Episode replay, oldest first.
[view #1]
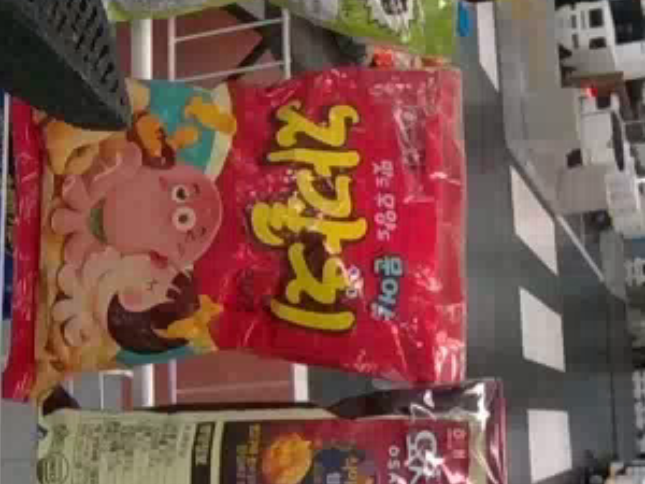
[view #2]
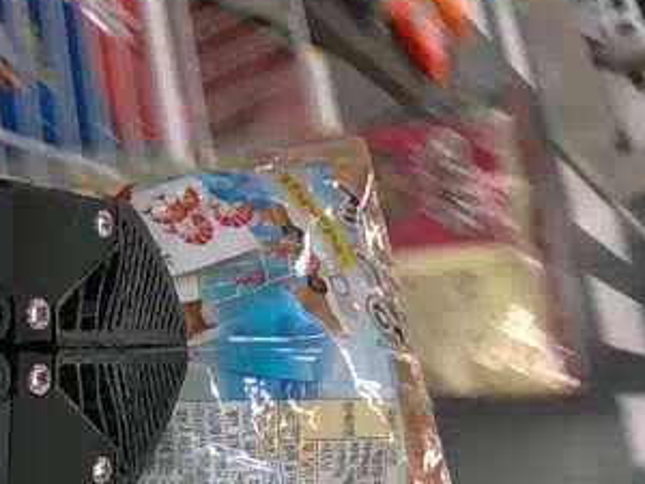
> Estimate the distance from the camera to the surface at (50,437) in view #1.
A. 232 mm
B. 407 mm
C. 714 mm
B
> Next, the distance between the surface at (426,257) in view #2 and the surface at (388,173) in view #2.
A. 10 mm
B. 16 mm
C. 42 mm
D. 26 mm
C
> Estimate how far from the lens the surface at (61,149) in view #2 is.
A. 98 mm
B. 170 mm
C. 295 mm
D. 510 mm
D
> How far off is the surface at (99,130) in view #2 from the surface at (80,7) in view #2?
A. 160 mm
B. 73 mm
B
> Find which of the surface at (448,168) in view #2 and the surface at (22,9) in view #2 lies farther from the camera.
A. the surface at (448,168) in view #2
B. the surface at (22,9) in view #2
B
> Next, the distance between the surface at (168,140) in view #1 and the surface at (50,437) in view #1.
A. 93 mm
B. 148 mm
B
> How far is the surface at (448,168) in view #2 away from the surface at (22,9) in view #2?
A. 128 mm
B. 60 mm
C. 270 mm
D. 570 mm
C
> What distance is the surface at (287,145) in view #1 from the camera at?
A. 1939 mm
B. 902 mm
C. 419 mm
C
